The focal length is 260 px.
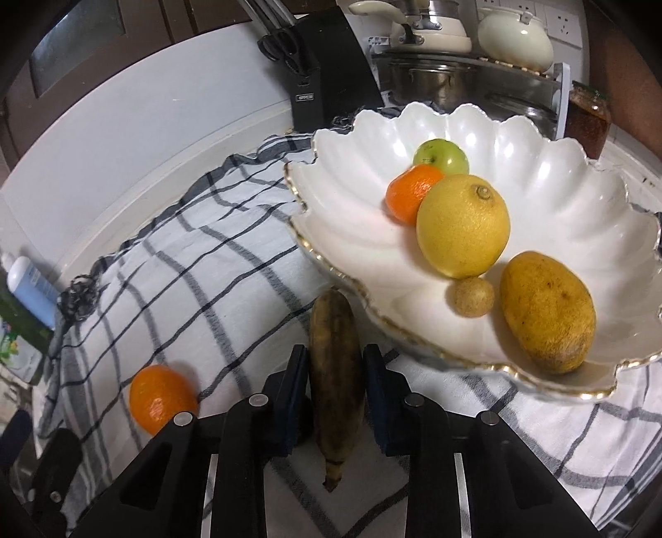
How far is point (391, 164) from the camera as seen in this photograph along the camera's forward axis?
0.212m

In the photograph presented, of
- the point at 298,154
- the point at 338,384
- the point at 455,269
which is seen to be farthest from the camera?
the point at 298,154

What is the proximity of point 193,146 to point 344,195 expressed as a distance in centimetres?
32.1

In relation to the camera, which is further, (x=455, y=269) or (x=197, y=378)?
(x=197, y=378)

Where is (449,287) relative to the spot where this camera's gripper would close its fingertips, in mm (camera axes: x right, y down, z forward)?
(67, -35, 11)

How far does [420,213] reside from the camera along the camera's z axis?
12.6 centimetres

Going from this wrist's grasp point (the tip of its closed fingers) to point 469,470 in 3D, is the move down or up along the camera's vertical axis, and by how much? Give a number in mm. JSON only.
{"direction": "down", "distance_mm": 20}

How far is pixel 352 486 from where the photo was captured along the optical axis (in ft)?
0.305

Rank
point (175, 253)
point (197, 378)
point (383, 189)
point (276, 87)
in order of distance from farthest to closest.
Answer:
point (276, 87) → point (175, 253) → point (383, 189) → point (197, 378)

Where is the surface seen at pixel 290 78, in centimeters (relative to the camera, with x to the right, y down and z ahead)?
(-7.3, -34.1, 31.4)

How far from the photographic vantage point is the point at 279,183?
0.275 meters

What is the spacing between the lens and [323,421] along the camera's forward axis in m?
0.093

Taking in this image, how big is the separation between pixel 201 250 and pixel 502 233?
24.3 centimetres

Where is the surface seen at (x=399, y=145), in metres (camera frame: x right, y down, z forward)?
(0.061, -0.132, 0.211)

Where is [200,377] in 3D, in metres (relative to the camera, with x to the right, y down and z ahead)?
(-0.088, 0.060, 0.142)

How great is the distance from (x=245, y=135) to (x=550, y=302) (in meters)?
0.455

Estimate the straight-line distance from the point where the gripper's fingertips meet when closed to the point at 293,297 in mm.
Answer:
57

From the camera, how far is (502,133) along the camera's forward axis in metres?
0.189

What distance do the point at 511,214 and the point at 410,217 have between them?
10.4 cm

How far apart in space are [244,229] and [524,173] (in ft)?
0.944

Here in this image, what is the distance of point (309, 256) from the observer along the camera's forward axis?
0.316 ft

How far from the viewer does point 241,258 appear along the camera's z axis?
0.671 feet

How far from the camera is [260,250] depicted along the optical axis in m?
0.206

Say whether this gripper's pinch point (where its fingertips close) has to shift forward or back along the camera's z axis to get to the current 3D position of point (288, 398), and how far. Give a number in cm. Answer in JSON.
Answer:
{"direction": "back", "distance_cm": 5.0}

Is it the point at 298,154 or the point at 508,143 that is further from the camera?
the point at 298,154

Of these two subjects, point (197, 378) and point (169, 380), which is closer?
point (169, 380)

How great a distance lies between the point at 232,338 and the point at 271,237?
97 millimetres
